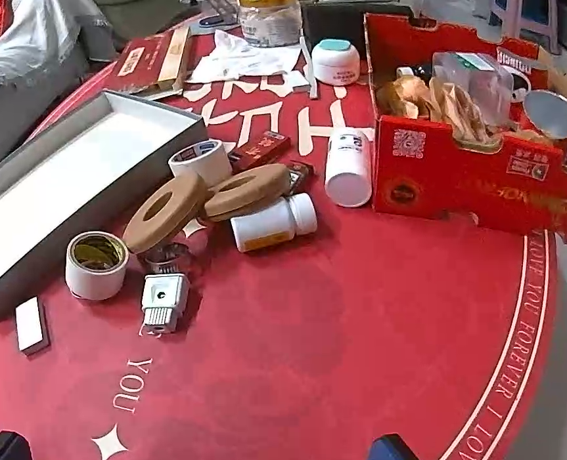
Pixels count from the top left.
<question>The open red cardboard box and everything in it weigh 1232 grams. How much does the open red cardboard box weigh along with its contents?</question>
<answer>1232 grams</answer>
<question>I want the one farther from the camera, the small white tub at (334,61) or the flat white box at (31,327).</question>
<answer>The small white tub</answer>
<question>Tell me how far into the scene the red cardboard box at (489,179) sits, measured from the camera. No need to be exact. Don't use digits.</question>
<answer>Eleven inches</answer>
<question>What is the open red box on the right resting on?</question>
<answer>A table with a red cover</answer>
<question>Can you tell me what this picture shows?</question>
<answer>A table with a red cover holds rolls of tape, white bottles, a shallow tray, a red box full of odds and ends, and other small items.</answer>
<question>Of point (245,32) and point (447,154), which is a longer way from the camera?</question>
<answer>Point (245,32)</answer>
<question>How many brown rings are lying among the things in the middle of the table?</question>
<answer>There are two brown rings.</answer>
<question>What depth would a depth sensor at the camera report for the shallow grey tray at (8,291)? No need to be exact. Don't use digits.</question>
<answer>Twelve inches</answer>
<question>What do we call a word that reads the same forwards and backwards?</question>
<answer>It is called a palindrome.</answer>
